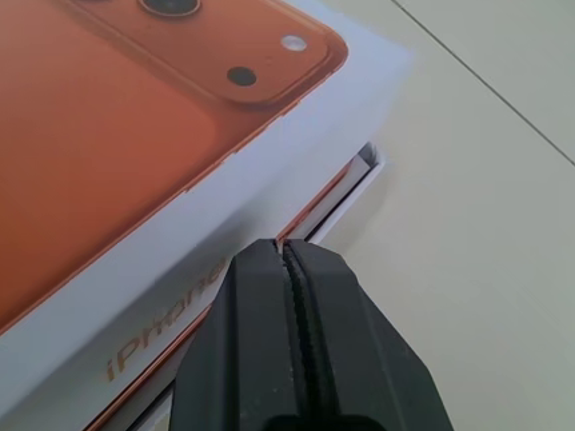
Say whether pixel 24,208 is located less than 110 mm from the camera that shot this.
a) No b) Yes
b
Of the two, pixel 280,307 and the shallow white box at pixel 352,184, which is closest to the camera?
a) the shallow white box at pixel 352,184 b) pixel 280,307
b
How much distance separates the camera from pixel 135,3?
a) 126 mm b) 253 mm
a
